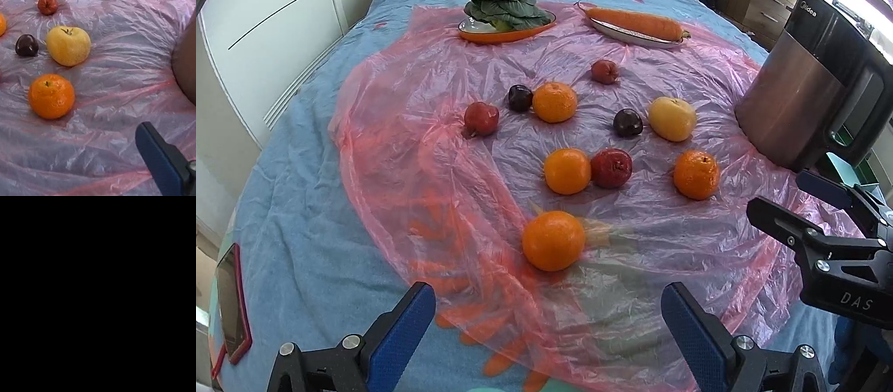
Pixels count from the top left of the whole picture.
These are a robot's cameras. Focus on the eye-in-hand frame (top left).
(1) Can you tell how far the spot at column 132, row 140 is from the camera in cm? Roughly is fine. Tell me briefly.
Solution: Close to 18 centimetres.
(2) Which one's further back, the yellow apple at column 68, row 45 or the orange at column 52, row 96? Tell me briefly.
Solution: The yellow apple is further away.
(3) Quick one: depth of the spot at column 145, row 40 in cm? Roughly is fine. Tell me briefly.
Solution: Depth: 26 centimetres.
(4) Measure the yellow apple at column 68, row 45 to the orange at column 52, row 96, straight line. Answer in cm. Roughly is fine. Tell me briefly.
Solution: Looks like 7 centimetres.
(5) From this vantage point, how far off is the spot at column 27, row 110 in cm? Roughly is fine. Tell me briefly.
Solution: It's about 19 centimetres away.
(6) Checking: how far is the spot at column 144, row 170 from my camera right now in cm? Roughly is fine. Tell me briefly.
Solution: 17 centimetres.
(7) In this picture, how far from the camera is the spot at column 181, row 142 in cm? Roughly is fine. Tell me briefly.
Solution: Looks like 18 centimetres.
